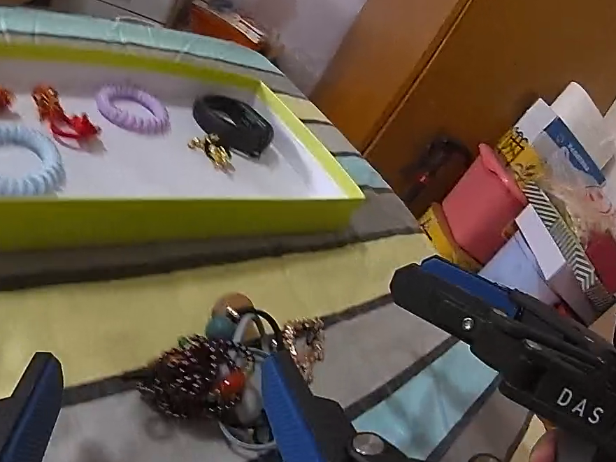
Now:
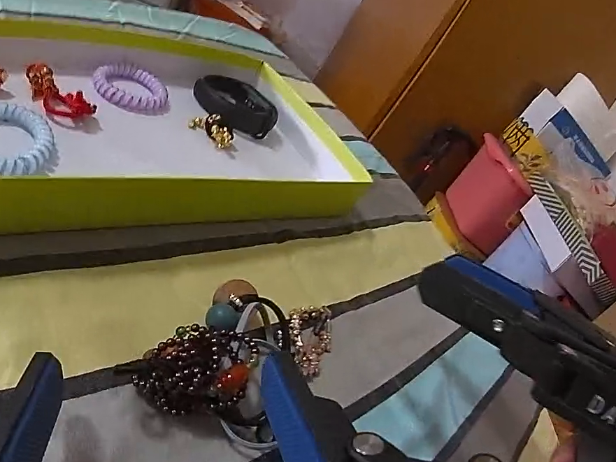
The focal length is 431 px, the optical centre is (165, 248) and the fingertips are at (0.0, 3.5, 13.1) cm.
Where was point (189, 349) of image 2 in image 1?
[190, 358]
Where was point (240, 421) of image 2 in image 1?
[237, 424]
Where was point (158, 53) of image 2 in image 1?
[159, 74]
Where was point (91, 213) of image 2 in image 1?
[97, 231]
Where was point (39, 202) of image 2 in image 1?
[48, 221]
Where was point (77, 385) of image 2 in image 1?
[85, 391]
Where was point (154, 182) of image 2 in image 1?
[157, 204]
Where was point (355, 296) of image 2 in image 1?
[347, 307]
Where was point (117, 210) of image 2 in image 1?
[122, 228]
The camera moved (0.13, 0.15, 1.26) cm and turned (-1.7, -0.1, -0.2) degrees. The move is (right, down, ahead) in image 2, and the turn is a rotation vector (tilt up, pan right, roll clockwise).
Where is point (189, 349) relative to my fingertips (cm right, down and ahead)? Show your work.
Same point in image 1: (190, 358)
Lens distortion: small
With the camera's turn undone = (190, 358) rotated by (1.7, 0.1, 0.2) degrees = (190, 345)
Parallax in y = 345 − 349 = -4 px, too small to triangulate
Estimated depth ≈ 14.5 cm
Right of the camera = (x − centre x) × depth / focal length = (189 − 165) × 14.5 / 431 = 0.8 cm
Down from the camera = (y − centre y) × depth / focal length = (349 − 248) × 14.5 / 431 = 3.4 cm
Offset = (right, down, depth) − fingertips = (0.8, 3.4, 14.5) − (0.0, 3.5, 13.1) = (0.8, -0.1, 1.4) cm
Between the fingers? maybe
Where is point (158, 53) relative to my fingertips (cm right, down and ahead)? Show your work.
Same point in image 1: (159, 74)
Lens distortion: too large to triangulate
Estimated depth ≈ 29.2 cm
Right of the camera ≈ -0.5 cm
Down from the camera ≈ -14.3 cm
Offset = (right, down, depth) − fingertips = (-0.5, -14.3, 29.2) − (0.0, 3.5, 13.1) = (-0.5, -17.8, 16.1) cm
Between the fingers? no
